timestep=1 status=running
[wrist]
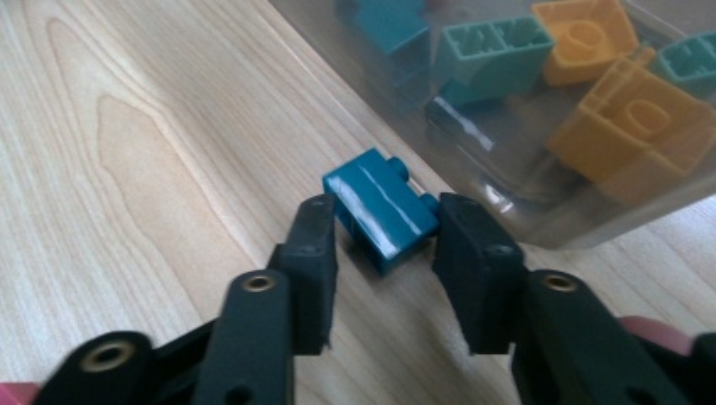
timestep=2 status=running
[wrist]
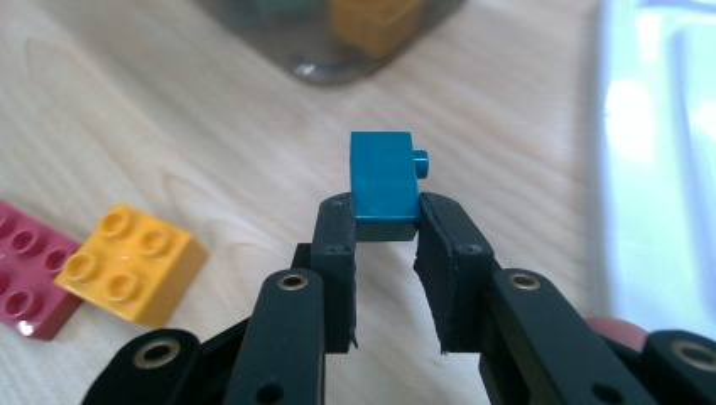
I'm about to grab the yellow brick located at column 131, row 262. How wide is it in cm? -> The yellow brick located at column 131, row 262 measures 3.6cm across.
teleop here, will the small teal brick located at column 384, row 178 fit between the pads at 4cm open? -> Yes
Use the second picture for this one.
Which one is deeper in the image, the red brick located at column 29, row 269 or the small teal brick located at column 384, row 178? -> Of the pair the small teal brick located at column 384, row 178 and the red brick located at column 29, row 269, the one farther out is the red brick.
